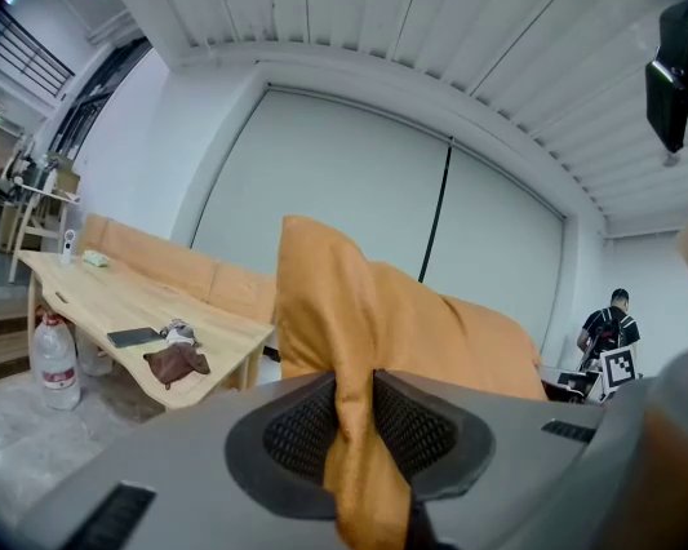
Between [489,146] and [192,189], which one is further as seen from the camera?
[489,146]

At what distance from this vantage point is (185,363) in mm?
409

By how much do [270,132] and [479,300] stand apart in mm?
2162

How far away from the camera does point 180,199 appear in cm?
105.6

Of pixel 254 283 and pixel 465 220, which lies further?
pixel 465 220

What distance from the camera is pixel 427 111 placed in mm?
1224

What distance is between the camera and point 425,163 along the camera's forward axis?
1.372 meters

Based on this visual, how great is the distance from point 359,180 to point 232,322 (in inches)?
48.45

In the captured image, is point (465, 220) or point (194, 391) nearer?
point (194, 391)

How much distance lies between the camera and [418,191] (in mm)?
1365

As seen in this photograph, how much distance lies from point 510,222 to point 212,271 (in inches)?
92.55

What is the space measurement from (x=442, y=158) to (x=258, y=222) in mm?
1548

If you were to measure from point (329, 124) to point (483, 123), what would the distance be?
126.3cm

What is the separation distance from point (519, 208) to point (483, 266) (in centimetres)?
77.6

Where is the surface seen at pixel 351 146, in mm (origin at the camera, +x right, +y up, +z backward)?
(53, 993, -1346)

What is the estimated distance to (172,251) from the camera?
100.9 centimetres

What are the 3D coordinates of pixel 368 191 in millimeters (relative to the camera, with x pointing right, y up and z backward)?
(175, 607, -1346)

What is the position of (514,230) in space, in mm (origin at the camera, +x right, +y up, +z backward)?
(1542, 408, -1398)

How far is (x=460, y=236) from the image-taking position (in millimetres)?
1371

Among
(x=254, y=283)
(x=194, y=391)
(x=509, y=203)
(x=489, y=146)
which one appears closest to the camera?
(x=194, y=391)

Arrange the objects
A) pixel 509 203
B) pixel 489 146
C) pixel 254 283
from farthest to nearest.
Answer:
1. pixel 509 203
2. pixel 489 146
3. pixel 254 283

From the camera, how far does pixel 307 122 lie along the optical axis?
1.334 meters

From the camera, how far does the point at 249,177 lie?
1308 mm
